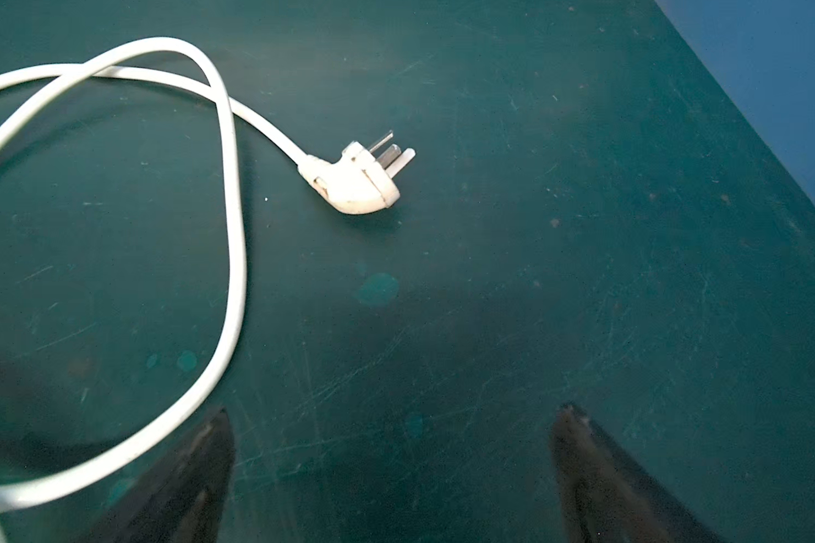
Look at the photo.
How do I reposition the tool tip sideways and up or down so it's aimed at the white plug in m? Answer: 0.017 left, then 0.023 up
Compute the depth of the white plug in camera coordinates. (in m) Number only. Answer: 0.178
